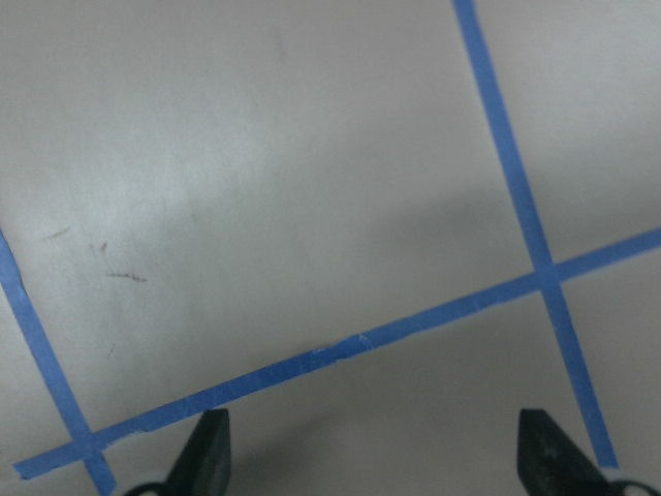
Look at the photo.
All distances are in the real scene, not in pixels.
(1) If I drew a straight line from point (216, 189) to point (371, 421), how long would it be?
Solution: about 135 millimetres
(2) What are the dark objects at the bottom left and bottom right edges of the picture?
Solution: Gripper fingers
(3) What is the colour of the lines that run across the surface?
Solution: The lines are blue.
(4) what depth is point (391, 276) at
Solution: about 231 millimetres
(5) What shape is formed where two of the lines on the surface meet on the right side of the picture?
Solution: A cross
(6) Depth reading at the blue tape crossing at (543, 275)?
Solution: about 233 millimetres
(7) Give an estimate of the distance between the blue tape crossing at (543, 275) and point (433, 409).
Solution: about 85 millimetres
